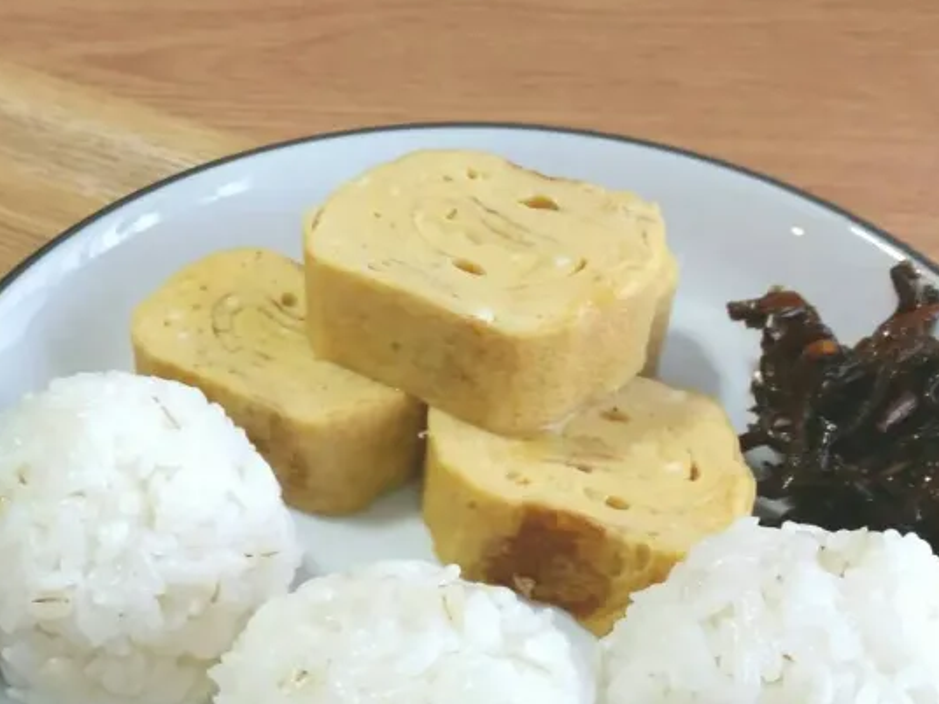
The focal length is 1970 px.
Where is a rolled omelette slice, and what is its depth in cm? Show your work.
Pixel: (489, 288)
Opposite edges: (307, 263), (668, 309)
Apparent size = √((668 − 307)² + (309 − 263)²) = 364 px
Actual size ≈ 6.1 cm
Distance from the camera = focal length × actual size ÷ apparent size = 1970 × 6.1 ÷ 364 = 33.0 cm
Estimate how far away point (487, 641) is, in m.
0.27
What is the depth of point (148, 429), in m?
0.29
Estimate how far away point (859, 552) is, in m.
0.28
